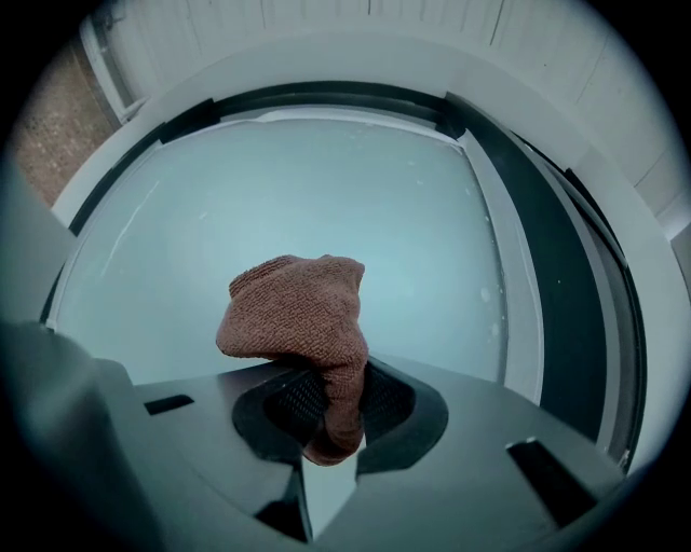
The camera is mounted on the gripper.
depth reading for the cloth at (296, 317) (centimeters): 5.8
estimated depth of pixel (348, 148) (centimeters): 28.5
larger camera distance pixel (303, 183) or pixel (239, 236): pixel (303, 183)
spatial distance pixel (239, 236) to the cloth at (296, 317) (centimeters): 19.3
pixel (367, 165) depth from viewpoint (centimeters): 25.8
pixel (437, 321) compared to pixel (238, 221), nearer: pixel (437, 321)
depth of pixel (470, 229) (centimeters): 20.4
